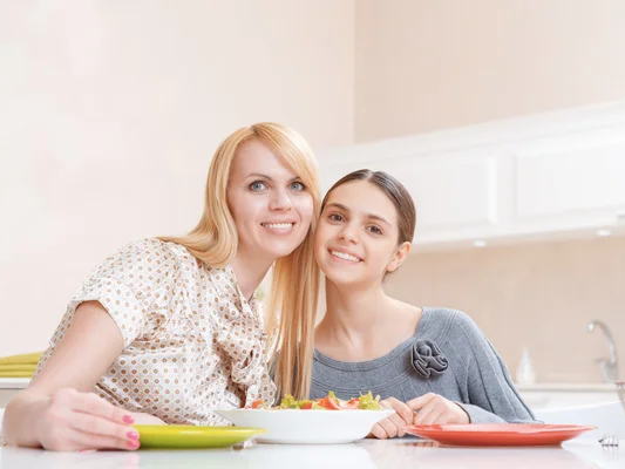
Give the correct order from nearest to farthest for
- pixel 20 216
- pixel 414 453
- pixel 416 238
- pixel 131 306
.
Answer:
pixel 414 453 → pixel 131 306 → pixel 20 216 → pixel 416 238

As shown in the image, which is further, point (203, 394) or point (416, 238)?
point (416, 238)

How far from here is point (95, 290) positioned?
4.72ft

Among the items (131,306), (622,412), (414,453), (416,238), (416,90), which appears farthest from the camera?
(416,90)

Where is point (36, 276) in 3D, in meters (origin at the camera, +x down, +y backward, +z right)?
(0.17, -3.77, -1.15)

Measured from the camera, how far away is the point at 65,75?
3942 millimetres

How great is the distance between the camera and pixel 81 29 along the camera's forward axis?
403 centimetres

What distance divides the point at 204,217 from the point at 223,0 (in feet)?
10.6

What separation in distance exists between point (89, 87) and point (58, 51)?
214mm

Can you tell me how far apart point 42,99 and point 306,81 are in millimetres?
1835

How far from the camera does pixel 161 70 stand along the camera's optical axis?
4.41 metres

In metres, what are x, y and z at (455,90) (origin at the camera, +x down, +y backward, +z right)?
(-0.80, -5.05, 0.80)

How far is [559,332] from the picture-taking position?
439 centimetres

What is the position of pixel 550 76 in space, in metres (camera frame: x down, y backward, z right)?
(-0.82, -4.68, 1.23)

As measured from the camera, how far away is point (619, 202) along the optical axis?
12.4 feet

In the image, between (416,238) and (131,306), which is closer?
(131,306)

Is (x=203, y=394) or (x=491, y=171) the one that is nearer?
(x=203, y=394)

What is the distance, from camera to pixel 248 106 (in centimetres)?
487

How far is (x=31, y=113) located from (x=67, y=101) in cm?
20

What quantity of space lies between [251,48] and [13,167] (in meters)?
1.70

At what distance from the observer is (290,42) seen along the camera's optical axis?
520 cm

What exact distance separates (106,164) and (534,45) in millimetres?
2315

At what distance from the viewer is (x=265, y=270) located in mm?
1878
